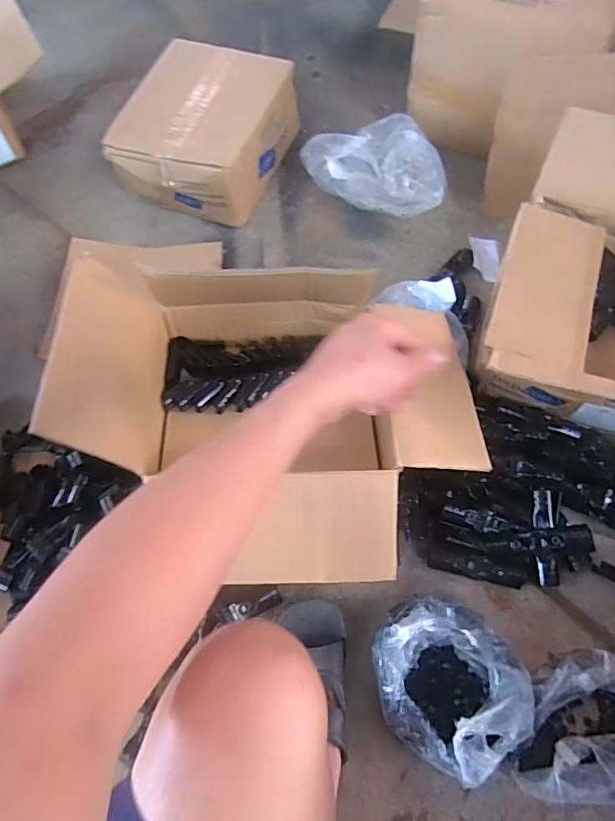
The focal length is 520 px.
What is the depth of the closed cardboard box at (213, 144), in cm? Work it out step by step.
Edge pixels: (249, 52), (160, 204)
True size: about 35.9 cm
Size in pixels = sqrt((249 - 160)^2 + (204 - 52)^2) = 176 px
Depth = focal length * true size / size in pixels = 520 * 35.9 / 176 = 106.1 cm
